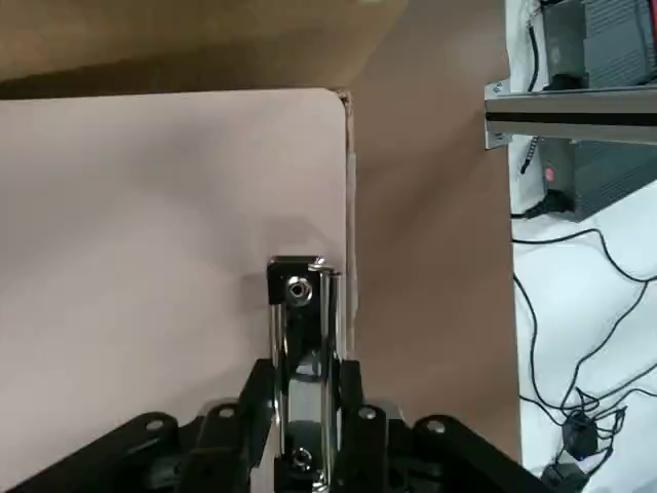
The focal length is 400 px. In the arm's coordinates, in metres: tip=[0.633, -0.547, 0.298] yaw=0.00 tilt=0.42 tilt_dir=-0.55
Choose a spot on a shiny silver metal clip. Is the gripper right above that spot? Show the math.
Shiny silver metal clip: pixel (304, 369)
Going straight down, the gripper lands at: (309, 381)
Offset right in the image ≈ -0.004 m
Offset up in the image ≈ 0.011 m
Image right, in the arm's axes = (cos(yaw), sin(yaw)) = (cos(0.00), sin(0.00)) = (1.000, 0.000)
Image up, in the arm's axes = (-sin(yaw), cos(yaw)) = (0.000, 1.000)
Move = offset right × image right + offset up × image up = -0.004 × (1.000, 0.000) + 0.011 × (0.000, 1.000) = (-0.004, 0.011) m
New position = tip + move = (0.633, -0.547) + (-0.004, 0.011) = (0.629, -0.536) m
Length of the move = √((-0.004)² + 0.011²) = 0.012 m
Lined up (within 0.02 m)? 0.012 < 0.02, so yes
